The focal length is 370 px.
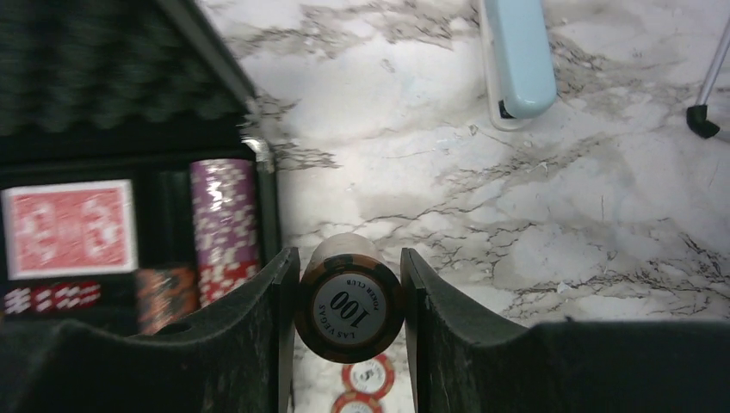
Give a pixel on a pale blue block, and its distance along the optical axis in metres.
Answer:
(516,56), 0.227 metres

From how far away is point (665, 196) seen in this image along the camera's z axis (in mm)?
270

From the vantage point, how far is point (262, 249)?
251 mm

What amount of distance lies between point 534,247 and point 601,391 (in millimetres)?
264

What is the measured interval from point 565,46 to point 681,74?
0.086 meters

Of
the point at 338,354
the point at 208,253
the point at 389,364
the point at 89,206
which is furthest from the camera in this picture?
the point at 89,206

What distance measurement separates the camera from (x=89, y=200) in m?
0.262

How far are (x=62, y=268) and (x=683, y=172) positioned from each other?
45.4 centimetres

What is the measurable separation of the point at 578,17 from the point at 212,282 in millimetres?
318

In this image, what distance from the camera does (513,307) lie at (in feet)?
0.905

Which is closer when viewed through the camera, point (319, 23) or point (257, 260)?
point (257, 260)

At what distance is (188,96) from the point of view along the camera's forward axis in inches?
8.66

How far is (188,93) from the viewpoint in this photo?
0.708 ft

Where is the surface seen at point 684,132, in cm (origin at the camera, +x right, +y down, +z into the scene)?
(23.1, -5.5, 26.9)

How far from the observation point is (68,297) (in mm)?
262

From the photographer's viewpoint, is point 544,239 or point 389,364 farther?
point 544,239

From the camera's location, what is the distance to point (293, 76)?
0.281 meters

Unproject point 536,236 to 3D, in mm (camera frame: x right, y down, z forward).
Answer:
(125, 20, 274)
